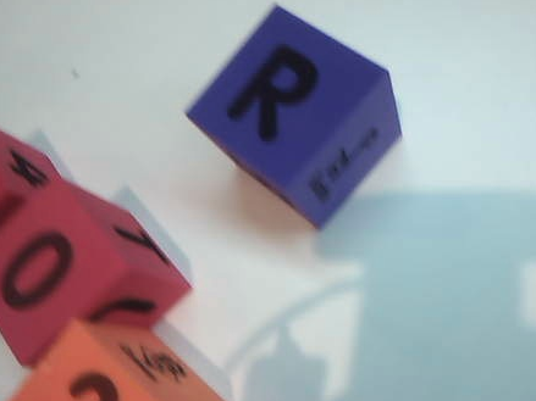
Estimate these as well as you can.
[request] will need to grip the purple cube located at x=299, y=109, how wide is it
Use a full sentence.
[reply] In reality, the purple cube located at x=299, y=109 is 6.5 centimetres wide.
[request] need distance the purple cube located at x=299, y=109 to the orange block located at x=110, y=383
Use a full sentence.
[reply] Measured point to point, the purple cube located at x=299, y=109 and the orange block located at x=110, y=383 are 10.7 centimetres apart.
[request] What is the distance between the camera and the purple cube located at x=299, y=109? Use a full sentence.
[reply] The range from the camera to the purple cube located at x=299, y=109 is 17.9 centimetres.
